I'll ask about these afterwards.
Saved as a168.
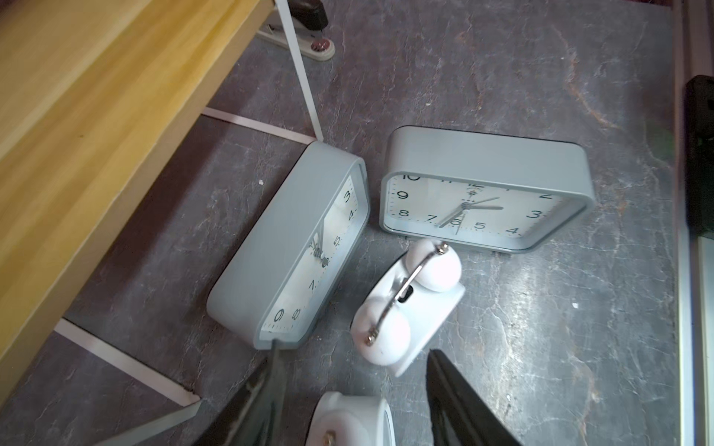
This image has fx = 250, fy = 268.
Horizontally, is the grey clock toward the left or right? Right
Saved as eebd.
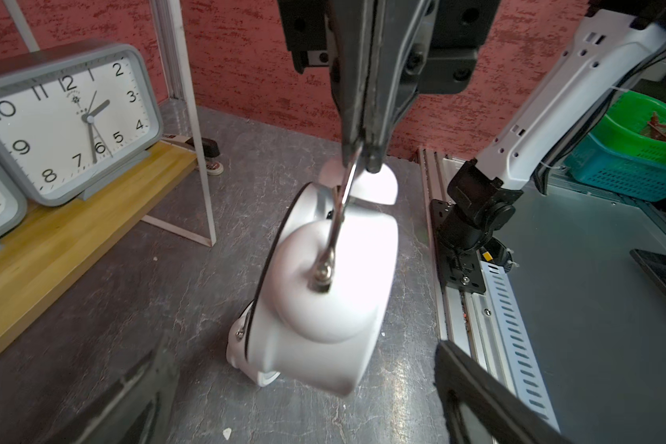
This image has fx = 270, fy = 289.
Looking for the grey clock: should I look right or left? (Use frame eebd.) Left
